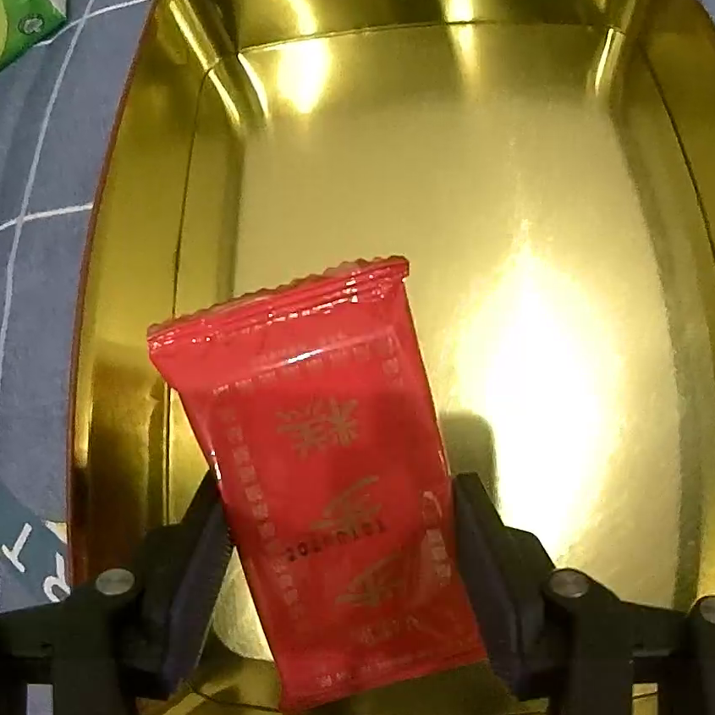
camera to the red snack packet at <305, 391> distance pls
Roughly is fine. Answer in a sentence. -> The range from the camera to the red snack packet at <305, 391> is 10 cm.
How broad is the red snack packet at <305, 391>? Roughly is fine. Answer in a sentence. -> The width of the red snack packet at <305, 391> is 5 cm.
